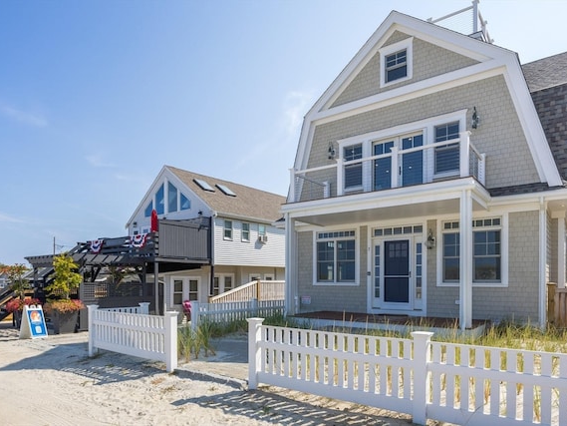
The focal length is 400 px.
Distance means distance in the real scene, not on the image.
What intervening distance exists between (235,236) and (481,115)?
13.6m

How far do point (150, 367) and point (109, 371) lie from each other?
72cm

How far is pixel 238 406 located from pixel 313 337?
4.07ft

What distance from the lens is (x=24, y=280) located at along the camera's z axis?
13839 mm

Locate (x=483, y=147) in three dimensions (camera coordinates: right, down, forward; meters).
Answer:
(4.97, -1.63, 10.09)

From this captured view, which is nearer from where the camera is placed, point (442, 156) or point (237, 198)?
point (442, 156)

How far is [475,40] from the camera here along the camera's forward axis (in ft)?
33.4

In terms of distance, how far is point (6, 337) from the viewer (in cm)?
1140

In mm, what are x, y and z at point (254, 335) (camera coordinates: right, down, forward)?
(-410, 1737, 5706)

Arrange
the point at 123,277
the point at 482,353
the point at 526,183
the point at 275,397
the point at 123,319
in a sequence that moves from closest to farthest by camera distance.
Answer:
the point at 482,353, the point at 275,397, the point at 123,319, the point at 526,183, the point at 123,277

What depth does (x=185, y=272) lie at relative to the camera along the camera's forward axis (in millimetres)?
20776

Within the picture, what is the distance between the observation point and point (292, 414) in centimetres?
463

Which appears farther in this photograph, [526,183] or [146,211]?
[146,211]

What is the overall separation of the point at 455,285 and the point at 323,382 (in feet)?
20.9

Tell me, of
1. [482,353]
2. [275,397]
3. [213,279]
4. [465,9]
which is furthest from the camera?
[213,279]

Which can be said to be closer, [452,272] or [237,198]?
[452,272]

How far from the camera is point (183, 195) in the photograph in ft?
68.1

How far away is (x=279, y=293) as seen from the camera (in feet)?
62.2

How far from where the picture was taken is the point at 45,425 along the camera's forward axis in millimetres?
4549

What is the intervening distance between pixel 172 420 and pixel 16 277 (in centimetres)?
1220

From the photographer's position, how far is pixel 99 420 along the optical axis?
15.3ft

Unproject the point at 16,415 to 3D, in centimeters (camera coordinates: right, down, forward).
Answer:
(-329, 249, 492)

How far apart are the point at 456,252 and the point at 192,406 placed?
25.3 ft
